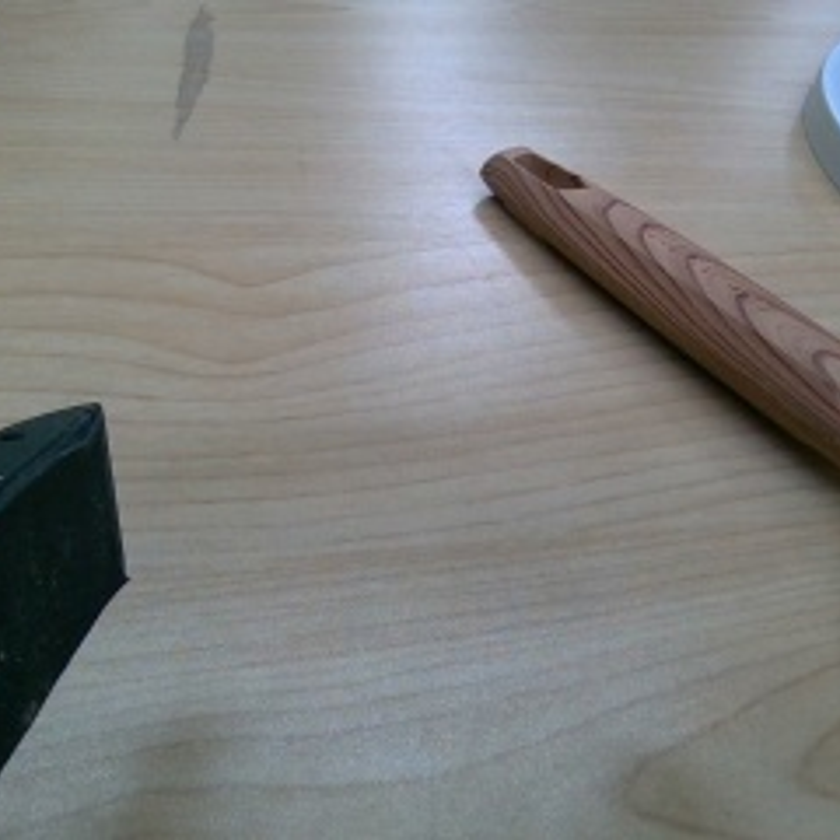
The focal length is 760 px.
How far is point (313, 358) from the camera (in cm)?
16.1
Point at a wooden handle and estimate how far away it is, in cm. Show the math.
Pixel: (796, 372)
Opposite edges: (670, 337), (723, 263)
Span in the image = √((723 − 670)² + (337 − 263)²) = 91 px
Actual span ≈ 1.9 cm
Depth = focal length × actual span / span in the image = 760 × 1.9 / 91 = 15.9 cm
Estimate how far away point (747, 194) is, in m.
0.22
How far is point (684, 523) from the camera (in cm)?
14.1
